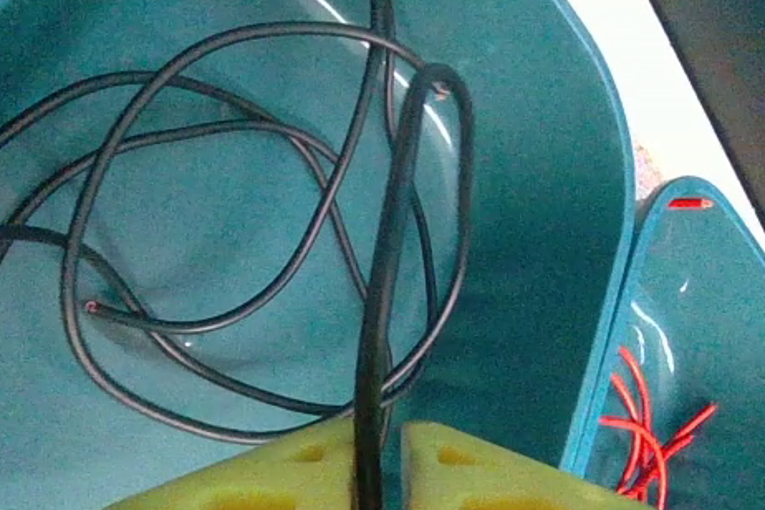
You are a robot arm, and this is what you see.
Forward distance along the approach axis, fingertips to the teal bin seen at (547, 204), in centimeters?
12.4 cm

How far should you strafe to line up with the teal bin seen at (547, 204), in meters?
right 0.054 m

